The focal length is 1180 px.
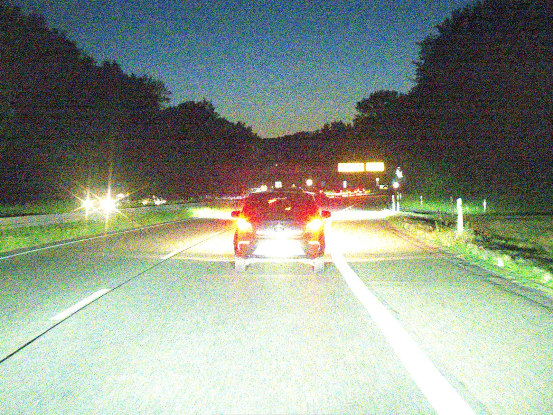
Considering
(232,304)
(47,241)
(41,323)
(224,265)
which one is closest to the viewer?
(41,323)

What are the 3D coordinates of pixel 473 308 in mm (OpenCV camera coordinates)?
(2610, 1324, 15697)

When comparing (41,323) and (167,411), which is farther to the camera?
(41,323)

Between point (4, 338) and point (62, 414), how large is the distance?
4286 millimetres

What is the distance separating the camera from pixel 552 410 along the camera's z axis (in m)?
8.49

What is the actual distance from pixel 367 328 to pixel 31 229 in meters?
19.8

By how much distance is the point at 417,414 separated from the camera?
27.3ft

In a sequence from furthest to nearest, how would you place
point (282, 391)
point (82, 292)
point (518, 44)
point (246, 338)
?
point (518, 44)
point (82, 292)
point (246, 338)
point (282, 391)

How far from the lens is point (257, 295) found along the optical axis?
1744 cm

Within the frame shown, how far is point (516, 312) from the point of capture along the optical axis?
15159 millimetres

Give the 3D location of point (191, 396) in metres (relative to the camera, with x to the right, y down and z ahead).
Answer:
(-0.64, 1.41, 8.94)

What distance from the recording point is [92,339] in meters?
12.1

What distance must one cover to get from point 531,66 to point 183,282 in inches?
2423

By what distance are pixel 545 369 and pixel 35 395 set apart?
4462mm

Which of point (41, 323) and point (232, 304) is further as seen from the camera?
point (232, 304)

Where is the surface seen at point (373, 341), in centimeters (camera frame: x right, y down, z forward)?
(101, 138, 1232)

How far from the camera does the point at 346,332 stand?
12967 millimetres

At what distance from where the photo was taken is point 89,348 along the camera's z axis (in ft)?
37.7

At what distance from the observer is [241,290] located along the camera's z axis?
18.1 metres

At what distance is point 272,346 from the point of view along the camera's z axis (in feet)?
38.4

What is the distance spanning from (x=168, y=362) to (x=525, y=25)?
70942 millimetres

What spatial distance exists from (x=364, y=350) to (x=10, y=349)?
11.2ft

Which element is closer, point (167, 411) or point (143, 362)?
point (167, 411)
